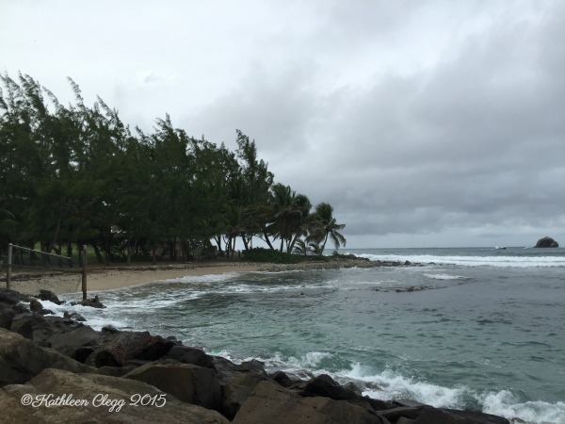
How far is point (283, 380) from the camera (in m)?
6.762
